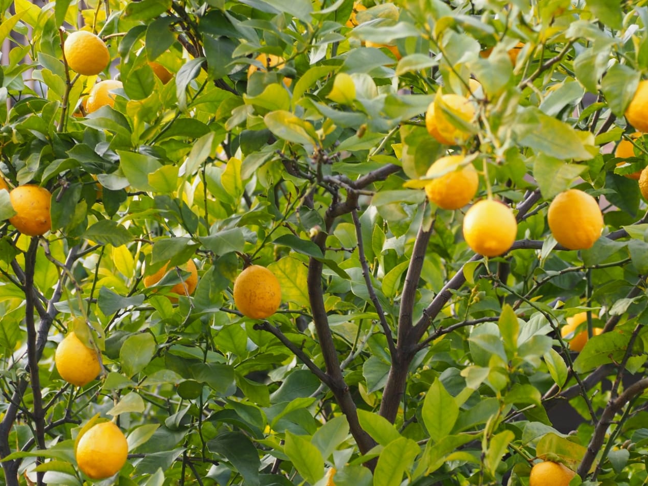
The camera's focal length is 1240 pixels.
Prompt: How far away does the green leaf @ (551, 136) sit from the point where this was shot? Answer in a sentence.
Response: The green leaf @ (551, 136) has a depth from the camera of 4.2 feet.

Prompt: Tell me how far into the scene the ripe lemon @ (575, 219) sits, measured from the camera. Answer in a sentence.
Response: The camera sees the ripe lemon @ (575, 219) at a depth of 4.7 feet.

Prompt: Determine whether the point at (75, 357) is located at a distance greater than 3.5 feet from the camera. Write 1 for yes and 0 for no.
Response: 1

